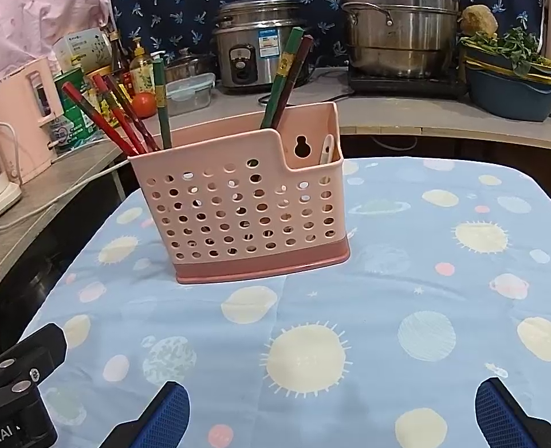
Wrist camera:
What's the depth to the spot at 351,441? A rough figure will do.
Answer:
196 mm
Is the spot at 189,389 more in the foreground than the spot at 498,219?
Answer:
yes
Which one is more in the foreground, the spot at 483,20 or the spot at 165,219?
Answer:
the spot at 165,219
